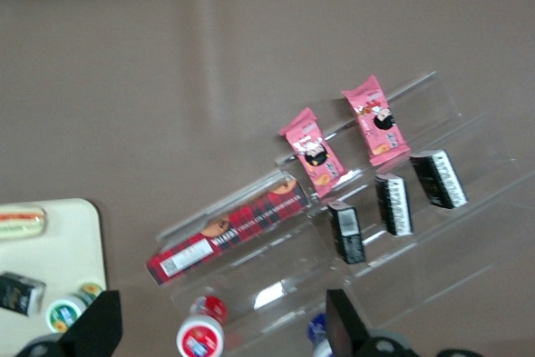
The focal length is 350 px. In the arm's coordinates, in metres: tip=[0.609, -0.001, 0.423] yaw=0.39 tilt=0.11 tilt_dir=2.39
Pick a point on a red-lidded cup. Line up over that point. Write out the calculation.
Red-lidded cup: pixel (199, 337)
Going straight down, the gripper lands at: (254, 206)
Offset right in the picture: about -0.066 m
Offset up in the picture: about -0.151 m
Picture right, in the arm's axes = (cos(yaw), sin(yaw)) = (cos(0.39), sin(0.39)) = (0.925, 0.380)
Picture up, in the arm's axes = (-sin(yaw), cos(yaw)) = (-0.380, 0.925)
Move = offset right * picture right + offset up * picture up = -0.066 * (0.925, 0.380) + (-0.151) * (-0.380, 0.925) = (-0.004, -0.165) m
New position = tip + move = (0.609, -0.001) + (-0.004, -0.165) = (0.605, -0.166) m
Distance to move = sqrt((-0.004)^2 + (-0.165)^2) = 0.165 m
Lined up to begin with (within 0.02 m)? 0.165 >= 0.02, so no
